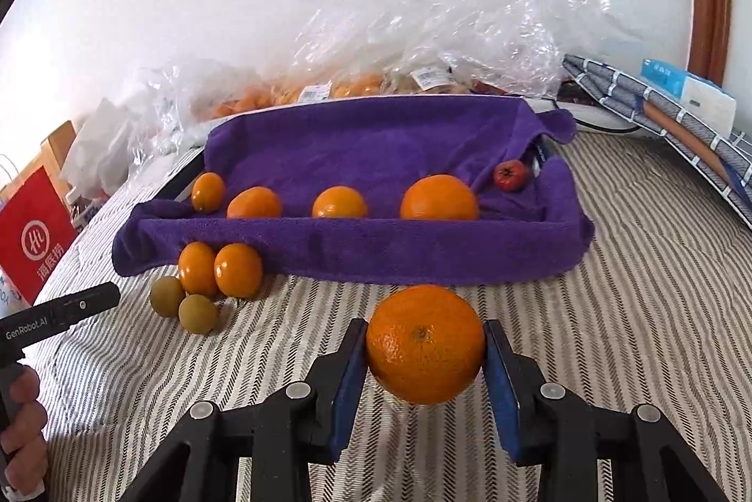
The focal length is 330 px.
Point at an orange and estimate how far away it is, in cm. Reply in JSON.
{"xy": [423, 337], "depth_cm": 10.0}
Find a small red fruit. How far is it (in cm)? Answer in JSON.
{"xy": [513, 174], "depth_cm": 21.7}
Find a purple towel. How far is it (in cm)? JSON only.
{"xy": [375, 145], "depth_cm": 29.9}
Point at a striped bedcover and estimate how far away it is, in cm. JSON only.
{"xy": [676, 313], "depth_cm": 15.0}
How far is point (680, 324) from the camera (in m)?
0.145
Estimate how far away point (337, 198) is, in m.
0.193
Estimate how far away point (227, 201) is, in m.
0.256
